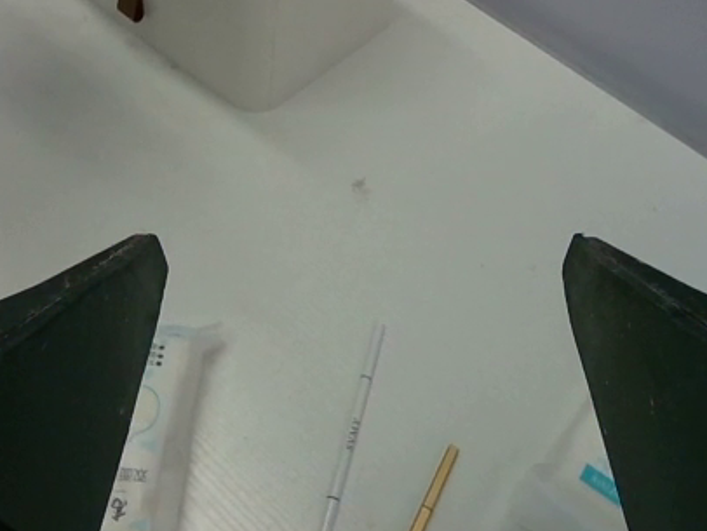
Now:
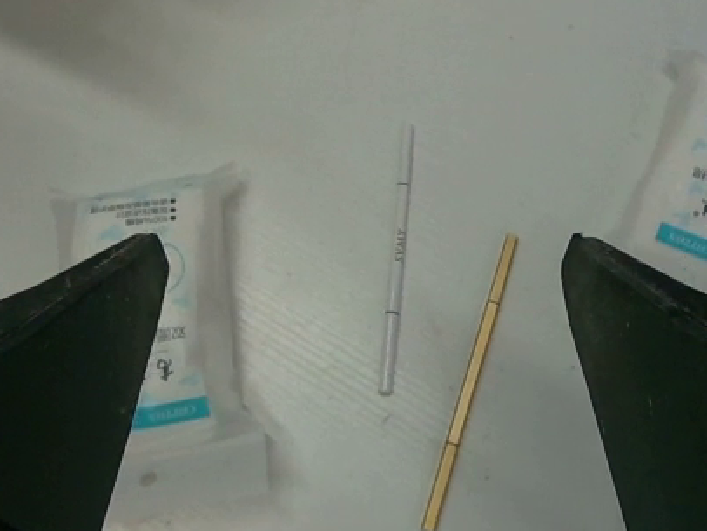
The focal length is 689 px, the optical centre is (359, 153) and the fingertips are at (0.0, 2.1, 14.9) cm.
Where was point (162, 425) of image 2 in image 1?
out of view
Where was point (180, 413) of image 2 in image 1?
out of view
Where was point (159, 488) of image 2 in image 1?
out of view
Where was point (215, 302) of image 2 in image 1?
[177, 451]
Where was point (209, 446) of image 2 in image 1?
out of view
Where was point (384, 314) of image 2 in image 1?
[326, 498]
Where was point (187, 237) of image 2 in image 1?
[167, 383]
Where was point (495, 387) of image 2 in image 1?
out of view
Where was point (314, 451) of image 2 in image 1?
out of view
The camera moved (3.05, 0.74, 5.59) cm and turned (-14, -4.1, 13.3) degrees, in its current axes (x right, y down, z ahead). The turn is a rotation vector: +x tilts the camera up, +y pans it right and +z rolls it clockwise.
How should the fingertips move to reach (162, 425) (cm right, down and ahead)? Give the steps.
Match in image 1: out of view, so can't triangulate
Depth ~ 30.9 cm
Right of the camera = (x - centre x) * depth / focal length = (162 - 359) * 30.9 / 689 = -8.8 cm
Down from the camera = (y - centre y) * depth / focal length = (425 - 153) * 30.9 / 689 = 12.2 cm
Offset = (right, down, depth) - fingertips = (-8.8, 12.2, 30.9) - (0.0, 2.1, 14.9) = (-8.8, 10.1, 16.0) cm
Would closing now pinch that exact spot? no
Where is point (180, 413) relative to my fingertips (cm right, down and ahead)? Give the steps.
Match in image 1: out of view, so can't triangulate
Depth ~ 31.0 cm
Right of the camera = (x - centre x) * depth / focal length = (180 - 359) * 31.0 / 689 = -8.1 cm
Down from the camera = (y - centre y) * depth / focal length = (413 - 153) * 31.0 / 689 = 11.7 cm
Offset = (right, down, depth) - fingertips = (-8.1, 11.7, 31.0) - (0.0, 2.1, 14.9) = (-8.1, 9.6, 16.1) cm
Would closing now pinch that exact spot? no
